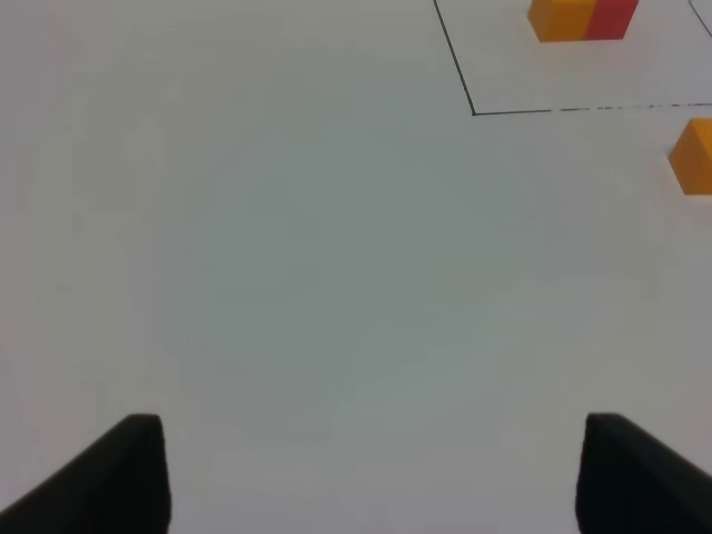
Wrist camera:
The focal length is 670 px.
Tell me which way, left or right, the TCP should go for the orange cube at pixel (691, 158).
right
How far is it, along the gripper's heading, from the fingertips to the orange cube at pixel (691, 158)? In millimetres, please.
370 millimetres
